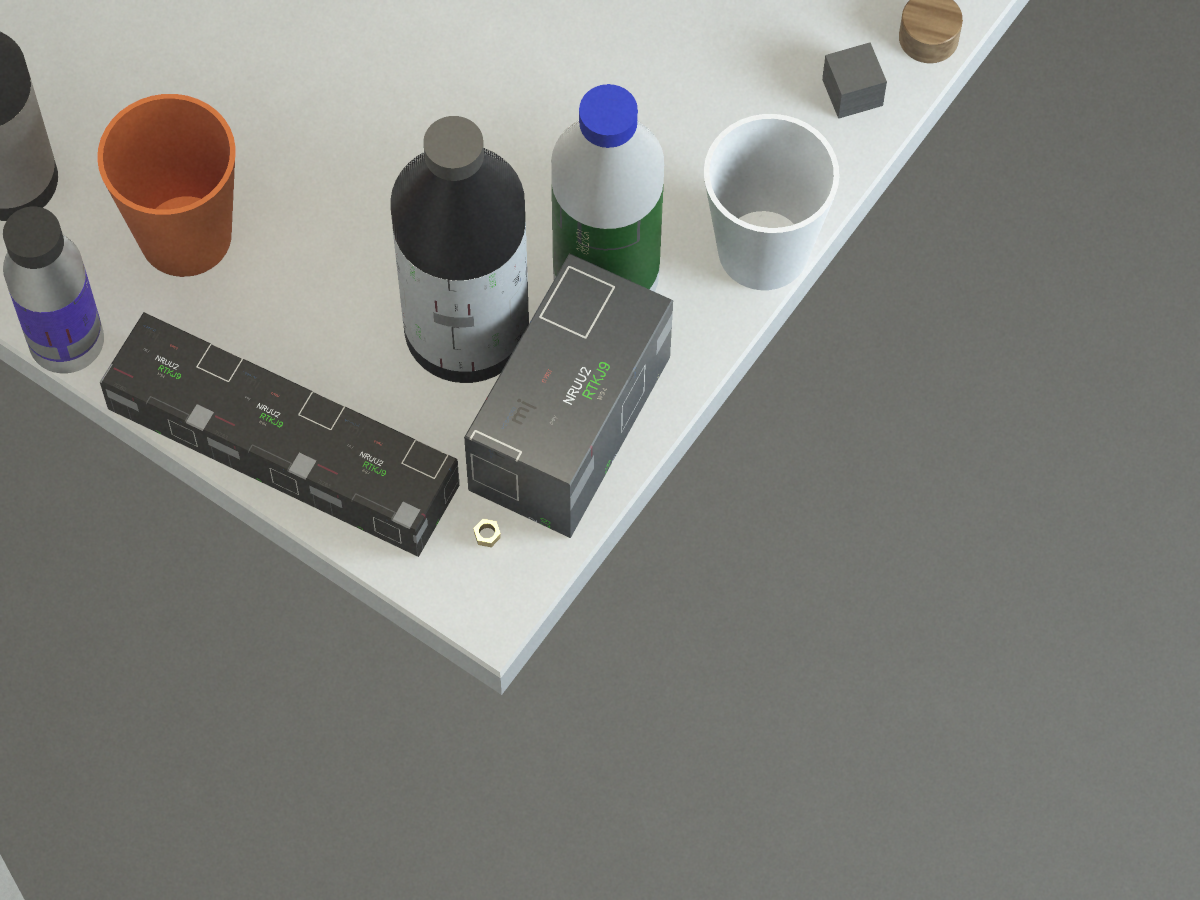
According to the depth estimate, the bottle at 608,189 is 174cm from the camera.
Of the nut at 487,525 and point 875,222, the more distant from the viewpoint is point 875,222.
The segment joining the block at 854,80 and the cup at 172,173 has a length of 39cm.
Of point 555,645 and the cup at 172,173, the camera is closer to the cup at 172,173.
